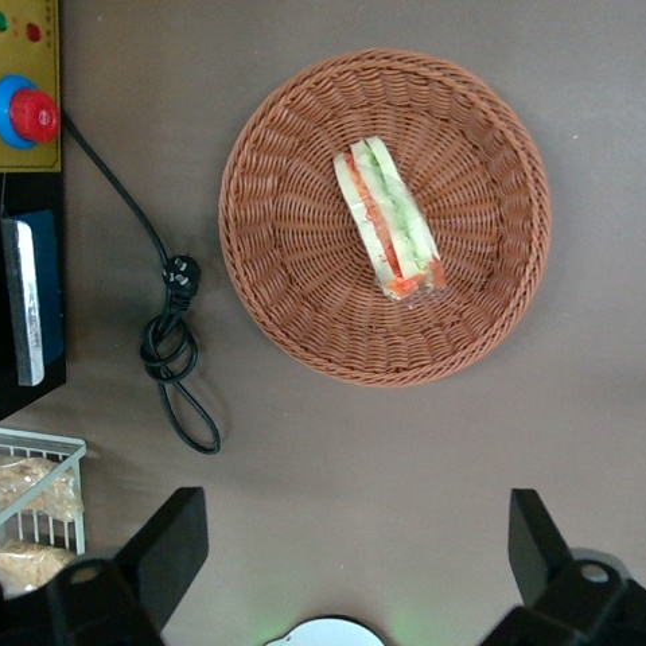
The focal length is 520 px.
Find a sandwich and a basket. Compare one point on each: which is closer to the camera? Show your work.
Sandwich: pixel (390, 222), depth: about 41.5 cm
Basket: pixel (273, 310), depth: about 50.1 cm
Comparison: 41.5 < 50.1
Closer: sandwich
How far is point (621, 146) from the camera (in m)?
0.477
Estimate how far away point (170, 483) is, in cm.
62.1
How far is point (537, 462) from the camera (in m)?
0.581
